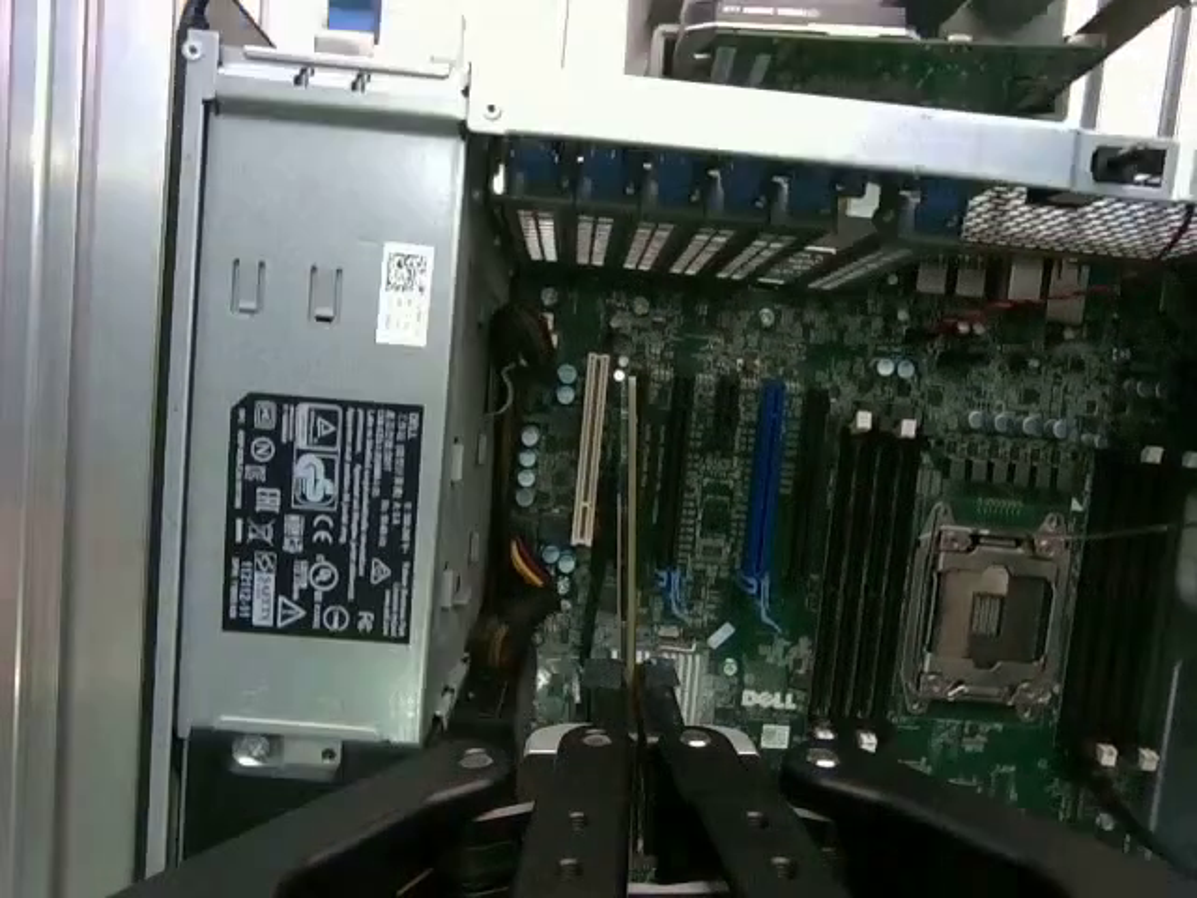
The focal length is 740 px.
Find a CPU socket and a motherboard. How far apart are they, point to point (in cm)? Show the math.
CPU socket: at (986, 588), depth ≈ 35.0 cm
Motherboard: at (883, 513), depth ≈ 34.7 cm
Gap in the image plane ≈ 6.3 cm
Depth gap = 35.0 - 34.7 = 0.3 cm
Straight-line distance = √(gap in the image plane² + depth gap²) = √(6.3² + 0.3²) = 6.3 cm
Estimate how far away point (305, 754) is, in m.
0.202
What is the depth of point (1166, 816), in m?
0.353
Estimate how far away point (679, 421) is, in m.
0.337
